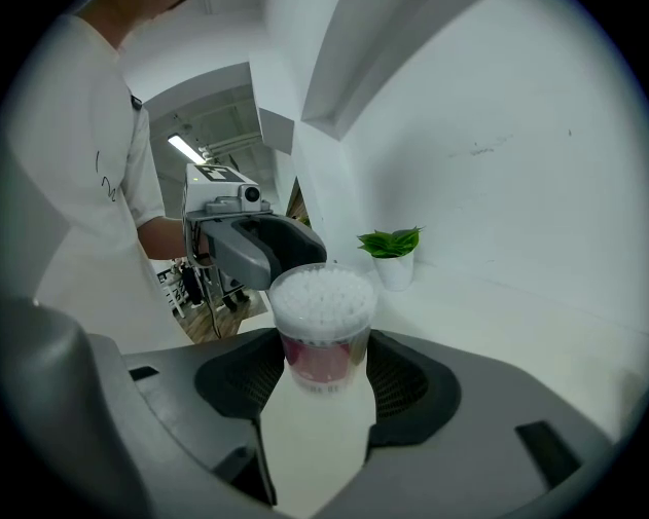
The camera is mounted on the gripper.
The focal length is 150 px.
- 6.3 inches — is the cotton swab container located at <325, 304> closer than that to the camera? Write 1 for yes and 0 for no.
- 1
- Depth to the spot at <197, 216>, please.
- Approx. 121 millimetres
